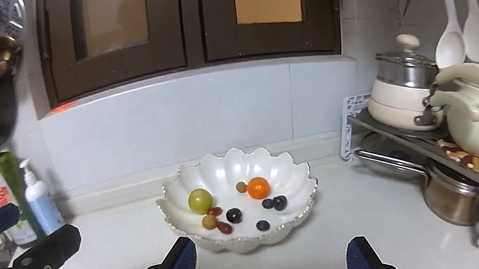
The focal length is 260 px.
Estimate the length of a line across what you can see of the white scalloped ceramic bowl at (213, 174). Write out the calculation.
Physical size ≈ 26.6 cm
Opposite edges: (156, 202), (313, 199)
Size in the image = sqrt((313 - 156)^2 + (202 - 199)^2) = 157 px
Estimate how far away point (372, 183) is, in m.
0.531
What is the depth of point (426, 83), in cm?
40.2
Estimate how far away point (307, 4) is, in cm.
53.4
